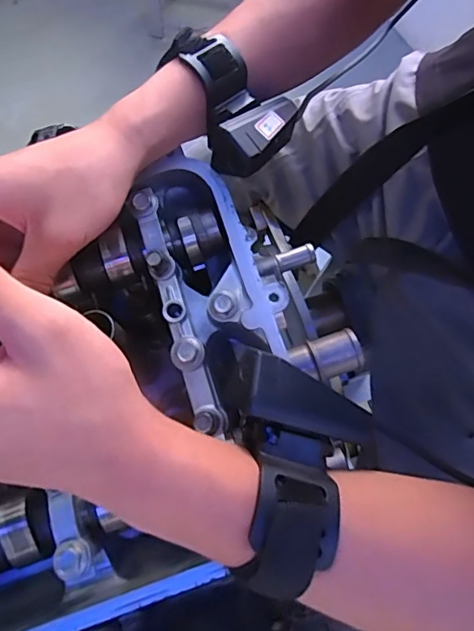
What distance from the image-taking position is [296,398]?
0.848 feet

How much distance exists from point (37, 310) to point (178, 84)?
0.166m

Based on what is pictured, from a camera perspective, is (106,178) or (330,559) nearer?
(330,559)

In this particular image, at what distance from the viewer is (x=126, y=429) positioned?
0.711 ft

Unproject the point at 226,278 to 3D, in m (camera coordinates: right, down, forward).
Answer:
(-0.007, -0.027, 0.317)

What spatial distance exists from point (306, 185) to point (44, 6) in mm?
1505

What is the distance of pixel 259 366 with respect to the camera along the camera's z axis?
254 millimetres

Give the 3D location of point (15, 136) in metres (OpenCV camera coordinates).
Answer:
(-0.699, -0.572, 1.514)

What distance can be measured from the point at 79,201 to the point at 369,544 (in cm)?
20.8

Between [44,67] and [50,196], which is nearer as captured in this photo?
[50,196]

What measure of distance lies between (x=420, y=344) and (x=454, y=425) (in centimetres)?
7.1

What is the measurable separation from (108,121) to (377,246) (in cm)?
26.1

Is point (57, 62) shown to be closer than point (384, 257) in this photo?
No

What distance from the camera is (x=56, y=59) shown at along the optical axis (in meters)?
1.503

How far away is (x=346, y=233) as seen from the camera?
1.666ft

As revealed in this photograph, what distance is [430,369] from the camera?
46.2 centimetres

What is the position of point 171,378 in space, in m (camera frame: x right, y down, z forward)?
(-0.049, 0.041, 0.397)

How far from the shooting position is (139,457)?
0.220m

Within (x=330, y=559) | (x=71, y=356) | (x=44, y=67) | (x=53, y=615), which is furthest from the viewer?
(x=44, y=67)

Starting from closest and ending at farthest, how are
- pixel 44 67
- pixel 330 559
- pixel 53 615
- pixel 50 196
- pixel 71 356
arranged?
pixel 71 356 < pixel 330 559 < pixel 50 196 < pixel 53 615 < pixel 44 67

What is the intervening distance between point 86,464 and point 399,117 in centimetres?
38.5

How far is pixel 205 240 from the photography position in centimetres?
33.3

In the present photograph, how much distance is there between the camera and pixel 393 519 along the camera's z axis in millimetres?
251
